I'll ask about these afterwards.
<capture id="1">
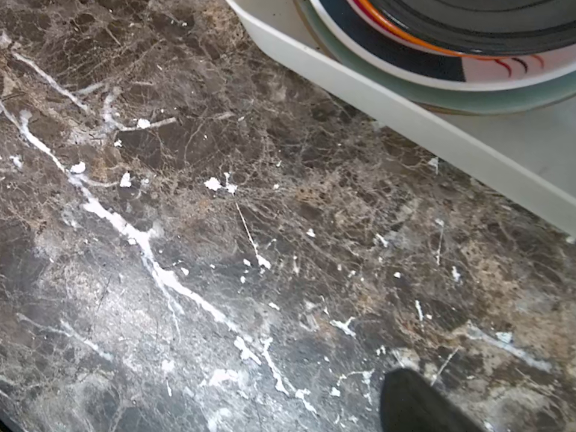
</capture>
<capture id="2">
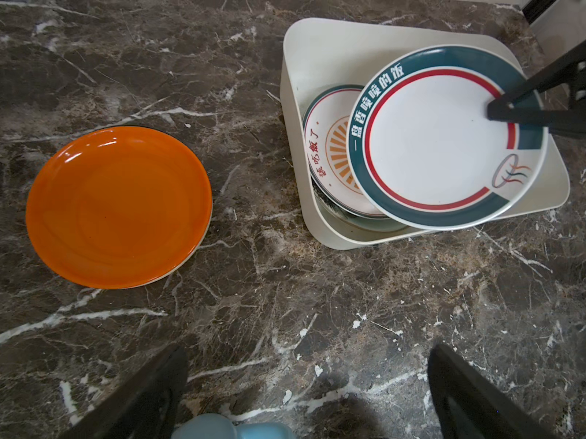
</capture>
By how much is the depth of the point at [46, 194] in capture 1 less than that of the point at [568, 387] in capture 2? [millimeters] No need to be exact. 47
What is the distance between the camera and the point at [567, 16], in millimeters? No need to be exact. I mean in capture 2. 516
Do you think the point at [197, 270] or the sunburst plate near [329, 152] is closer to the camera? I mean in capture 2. point at [197, 270]
